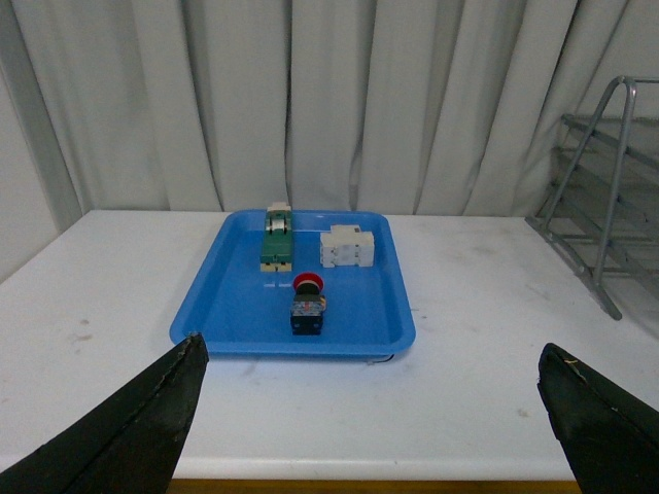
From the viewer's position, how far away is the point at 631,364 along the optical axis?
0.449 m

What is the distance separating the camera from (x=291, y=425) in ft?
1.235

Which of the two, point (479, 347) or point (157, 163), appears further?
point (157, 163)

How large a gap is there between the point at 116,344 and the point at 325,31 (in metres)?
0.494

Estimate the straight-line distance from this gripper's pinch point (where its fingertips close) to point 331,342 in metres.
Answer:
0.379

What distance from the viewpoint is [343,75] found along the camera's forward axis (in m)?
0.610

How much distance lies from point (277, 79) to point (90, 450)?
0.624 metres

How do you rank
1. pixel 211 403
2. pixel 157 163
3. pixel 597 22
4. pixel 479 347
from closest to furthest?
pixel 211 403, pixel 479 347, pixel 597 22, pixel 157 163

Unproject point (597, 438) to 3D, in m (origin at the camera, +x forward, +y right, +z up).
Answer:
(0.080, 0.053, -0.036)

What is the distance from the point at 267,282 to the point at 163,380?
49.5 centimetres

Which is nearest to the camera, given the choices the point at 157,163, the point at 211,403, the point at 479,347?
the point at 211,403

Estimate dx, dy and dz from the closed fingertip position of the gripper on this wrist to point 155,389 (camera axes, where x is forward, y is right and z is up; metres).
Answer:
(-0.024, -0.042, -0.005)

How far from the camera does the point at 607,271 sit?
0.580 m

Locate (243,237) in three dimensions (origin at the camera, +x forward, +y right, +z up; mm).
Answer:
(683, -142, 26)

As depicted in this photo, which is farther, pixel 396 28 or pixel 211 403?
pixel 396 28

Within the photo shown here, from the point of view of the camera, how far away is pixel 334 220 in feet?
2.254

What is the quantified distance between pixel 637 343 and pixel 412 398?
294mm

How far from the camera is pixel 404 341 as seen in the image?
435 mm

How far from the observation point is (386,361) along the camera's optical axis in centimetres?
44.8

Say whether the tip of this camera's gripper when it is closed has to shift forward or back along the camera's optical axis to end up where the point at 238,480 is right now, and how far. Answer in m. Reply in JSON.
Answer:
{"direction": "forward", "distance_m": 0.245}

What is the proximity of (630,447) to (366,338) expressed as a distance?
16.16 inches

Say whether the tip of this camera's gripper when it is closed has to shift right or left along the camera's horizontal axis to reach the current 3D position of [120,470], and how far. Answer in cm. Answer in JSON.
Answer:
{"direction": "left", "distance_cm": 4.4}

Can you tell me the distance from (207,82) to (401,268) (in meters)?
0.406

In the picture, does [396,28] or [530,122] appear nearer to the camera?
[396,28]

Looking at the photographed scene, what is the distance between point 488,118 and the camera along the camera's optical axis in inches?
25.98

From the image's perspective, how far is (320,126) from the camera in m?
0.655

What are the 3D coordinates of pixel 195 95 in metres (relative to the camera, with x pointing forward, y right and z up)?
(0.632, -0.207, 0.244)
